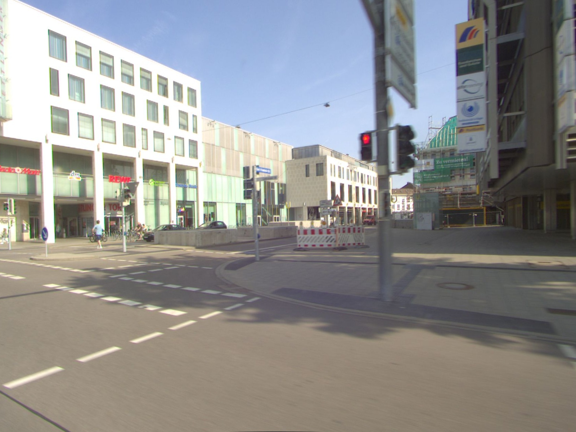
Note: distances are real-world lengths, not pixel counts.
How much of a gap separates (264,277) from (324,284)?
2059 millimetres

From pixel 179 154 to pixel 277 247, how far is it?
31.7m

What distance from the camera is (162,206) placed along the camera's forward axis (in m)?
48.6

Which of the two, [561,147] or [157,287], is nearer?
[157,287]

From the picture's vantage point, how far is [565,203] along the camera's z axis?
103ft

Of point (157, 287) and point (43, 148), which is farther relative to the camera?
point (43, 148)

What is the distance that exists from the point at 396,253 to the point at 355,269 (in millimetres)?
4572

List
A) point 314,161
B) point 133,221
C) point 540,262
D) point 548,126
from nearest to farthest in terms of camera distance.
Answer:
point 540,262
point 548,126
point 133,221
point 314,161

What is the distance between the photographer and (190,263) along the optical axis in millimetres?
13524

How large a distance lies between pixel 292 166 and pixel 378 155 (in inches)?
2784

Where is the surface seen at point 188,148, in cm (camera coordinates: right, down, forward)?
(-1386, -894, 4866)

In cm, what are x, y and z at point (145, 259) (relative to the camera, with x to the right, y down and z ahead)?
(-609, 179, 1484)

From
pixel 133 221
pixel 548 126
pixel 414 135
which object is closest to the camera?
pixel 414 135

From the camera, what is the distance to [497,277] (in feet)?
29.8

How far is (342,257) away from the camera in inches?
549

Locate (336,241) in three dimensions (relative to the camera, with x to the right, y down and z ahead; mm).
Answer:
(2278, 1144, 16808)

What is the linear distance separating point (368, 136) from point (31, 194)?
39.1 metres

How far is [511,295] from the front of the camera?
7266 mm

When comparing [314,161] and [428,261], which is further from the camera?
[314,161]

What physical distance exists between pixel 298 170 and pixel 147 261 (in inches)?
2506

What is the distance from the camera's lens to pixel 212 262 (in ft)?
44.9

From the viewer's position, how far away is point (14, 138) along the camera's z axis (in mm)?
31085

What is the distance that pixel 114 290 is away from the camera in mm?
8137
